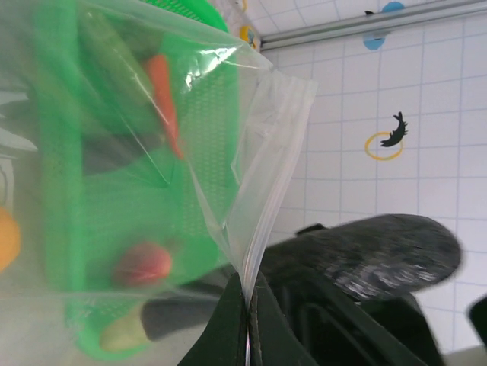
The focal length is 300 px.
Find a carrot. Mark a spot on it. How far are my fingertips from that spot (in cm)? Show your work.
Where the fingertips would meet: at (246, 287), depth ≈ 9.6 cm
Carrot: at (156, 66), depth ≈ 36.7 cm
Ahead = object depth − fingertip depth = 36.7 − 9.6 = 27.1 cm
Right of the fingertips ≈ -10.8 cm
Down from the fingertips ≈ -17.8 cm
Distance = √(ahead² + right² + down²) = √(27.1² + (-10.8)² + (-17.8)²) = 34.2 cm
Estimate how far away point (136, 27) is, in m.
0.342
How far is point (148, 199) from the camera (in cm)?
36.6
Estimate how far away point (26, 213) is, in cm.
27.5
